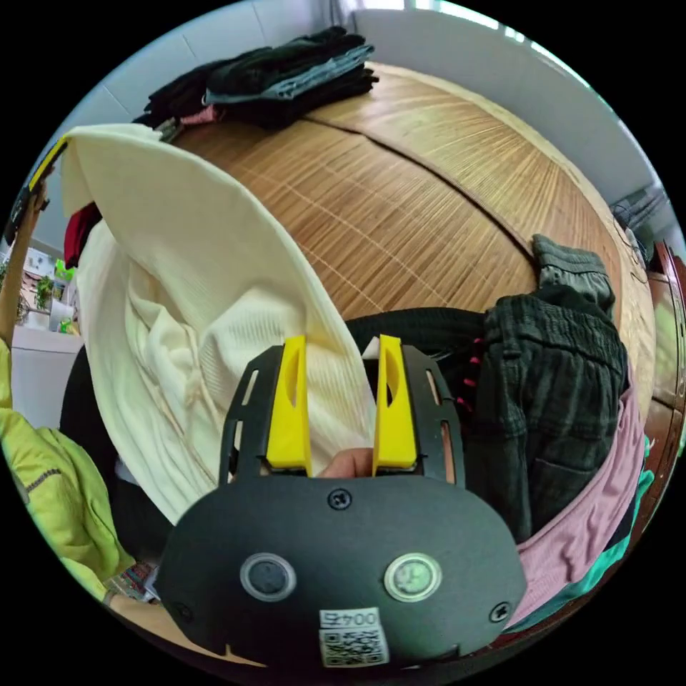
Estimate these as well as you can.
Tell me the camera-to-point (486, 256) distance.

23.4 cm.

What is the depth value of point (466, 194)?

24.6 cm.

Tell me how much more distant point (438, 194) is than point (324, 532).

21.1 cm.

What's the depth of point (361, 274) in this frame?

24.6 cm.

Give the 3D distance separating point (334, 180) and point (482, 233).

25.2 cm.

